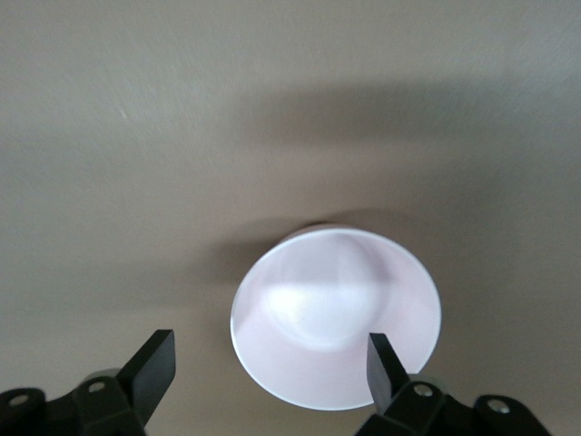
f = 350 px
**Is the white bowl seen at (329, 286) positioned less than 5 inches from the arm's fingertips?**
yes

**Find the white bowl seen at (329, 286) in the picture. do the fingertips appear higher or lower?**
lower

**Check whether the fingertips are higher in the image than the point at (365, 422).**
yes

